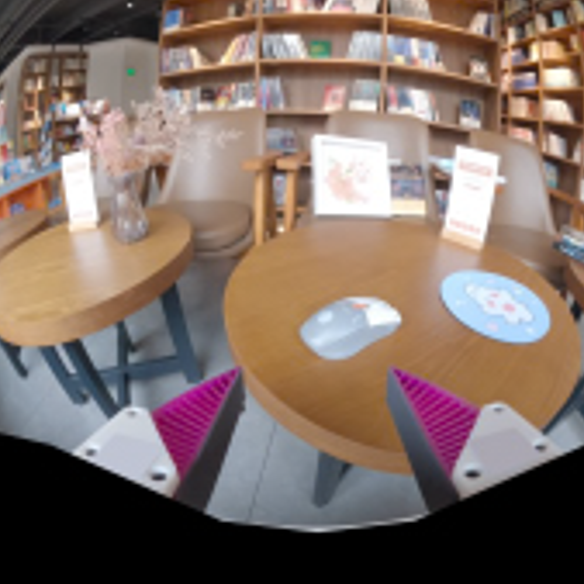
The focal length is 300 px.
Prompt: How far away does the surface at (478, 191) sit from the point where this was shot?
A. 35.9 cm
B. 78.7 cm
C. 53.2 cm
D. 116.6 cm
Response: C. 53.2 cm

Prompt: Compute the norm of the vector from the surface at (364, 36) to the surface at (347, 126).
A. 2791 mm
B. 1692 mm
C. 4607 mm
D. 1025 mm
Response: D. 1025 mm

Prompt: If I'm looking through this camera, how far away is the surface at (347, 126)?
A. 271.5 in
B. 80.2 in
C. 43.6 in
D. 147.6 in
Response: C. 43.6 in

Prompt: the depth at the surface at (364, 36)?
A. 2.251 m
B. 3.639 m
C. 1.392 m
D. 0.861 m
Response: C. 1.392 m

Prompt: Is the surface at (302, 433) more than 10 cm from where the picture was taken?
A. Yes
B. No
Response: A. Yes

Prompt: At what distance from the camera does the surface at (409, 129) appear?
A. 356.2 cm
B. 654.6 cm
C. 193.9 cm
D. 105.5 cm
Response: D. 105.5 cm

